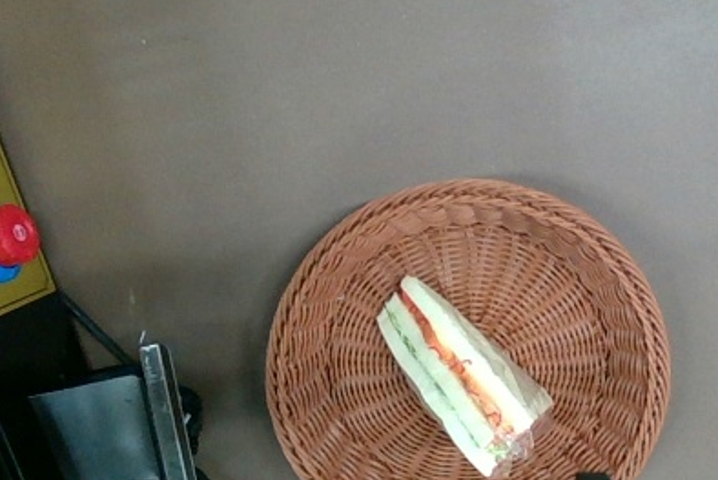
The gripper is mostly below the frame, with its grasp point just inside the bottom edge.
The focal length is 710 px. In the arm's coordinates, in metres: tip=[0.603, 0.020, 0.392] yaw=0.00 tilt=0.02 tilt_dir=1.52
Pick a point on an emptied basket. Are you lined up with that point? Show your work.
Emptied basket: pixel (525, 265)
Spot straight below the gripper: (444, 249)
Error right in the image ≈ 0.061 m
Error up in the image ≈ -0.013 m
Image right, in the arm's axes = (cos(yaw), sin(yaw)) = (cos(0.00), sin(0.00)) = (1.000, 0.000)
Image up, in the arm's axes = (-sin(yaw), cos(yaw)) = (0.000, 1.000)
Move = error right × image right + error up × image up = 0.061 × (1.000, 0.000) + (-0.013) × (0.000, 1.000) = (0.061, -0.013) m
New position = tip + move = (0.603, 0.020) + (0.061, -0.013) = (0.664, 0.007) m
Length of the move = √(0.061² + (-0.013)²) = 0.062 m
Lined up (within 0.02 m)? 0.062 ≥ 0.02, so no
